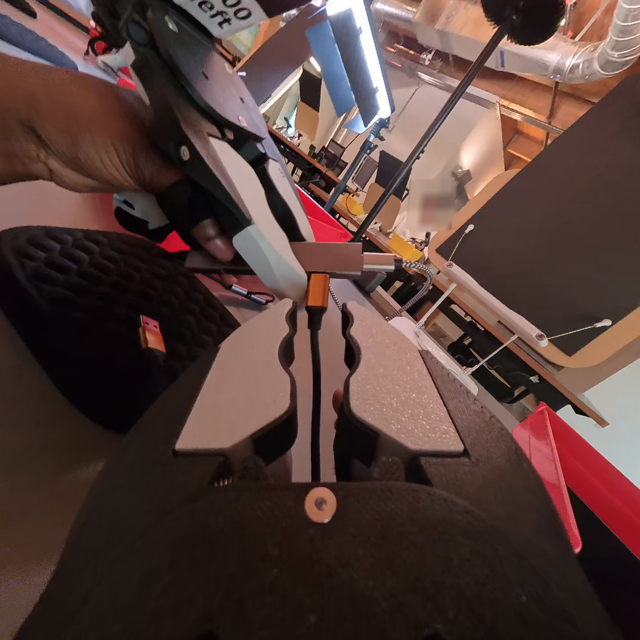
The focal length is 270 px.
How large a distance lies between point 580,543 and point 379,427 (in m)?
0.15

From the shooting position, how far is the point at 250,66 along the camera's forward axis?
3.298 ft

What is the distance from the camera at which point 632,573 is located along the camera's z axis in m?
0.20

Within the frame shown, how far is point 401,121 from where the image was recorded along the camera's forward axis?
4.86 m

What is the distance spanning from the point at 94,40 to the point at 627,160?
1.28m

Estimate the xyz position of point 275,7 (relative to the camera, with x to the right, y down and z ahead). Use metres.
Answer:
(-0.021, -0.150, 0.129)

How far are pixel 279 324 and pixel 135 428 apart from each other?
0.06 metres

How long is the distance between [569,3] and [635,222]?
11.002 ft

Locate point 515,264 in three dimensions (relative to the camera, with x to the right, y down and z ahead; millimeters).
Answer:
(348, -99, 479)

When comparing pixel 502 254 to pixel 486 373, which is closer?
pixel 502 254

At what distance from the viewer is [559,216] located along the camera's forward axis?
0.47m

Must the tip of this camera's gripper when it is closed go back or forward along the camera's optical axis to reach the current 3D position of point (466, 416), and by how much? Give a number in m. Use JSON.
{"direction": "back", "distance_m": 0.073}

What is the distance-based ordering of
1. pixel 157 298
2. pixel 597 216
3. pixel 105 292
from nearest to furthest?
pixel 105 292 → pixel 157 298 → pixel 597 216

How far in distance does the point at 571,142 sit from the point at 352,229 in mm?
2111

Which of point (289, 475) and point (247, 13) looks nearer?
point (247, 13)

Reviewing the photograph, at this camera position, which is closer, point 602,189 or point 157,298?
point 157,298

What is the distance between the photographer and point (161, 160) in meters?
0.12

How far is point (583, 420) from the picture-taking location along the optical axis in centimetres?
351.7

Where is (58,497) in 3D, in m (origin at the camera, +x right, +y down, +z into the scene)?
(-0.110, 0.075, 0.113)

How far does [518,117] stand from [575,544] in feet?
17.98

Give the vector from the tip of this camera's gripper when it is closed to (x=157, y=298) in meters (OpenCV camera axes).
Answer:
(-0.122, -0.008, 0.058)

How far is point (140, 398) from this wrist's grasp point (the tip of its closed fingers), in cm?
11.0

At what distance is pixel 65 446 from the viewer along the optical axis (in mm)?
126

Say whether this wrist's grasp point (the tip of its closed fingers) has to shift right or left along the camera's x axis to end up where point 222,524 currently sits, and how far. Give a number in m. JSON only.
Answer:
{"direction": "left", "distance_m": 0.017}

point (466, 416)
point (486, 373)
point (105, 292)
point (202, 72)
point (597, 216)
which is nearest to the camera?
point (466, 416)

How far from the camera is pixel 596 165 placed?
1.511 ft

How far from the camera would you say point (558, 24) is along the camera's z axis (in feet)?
3.90
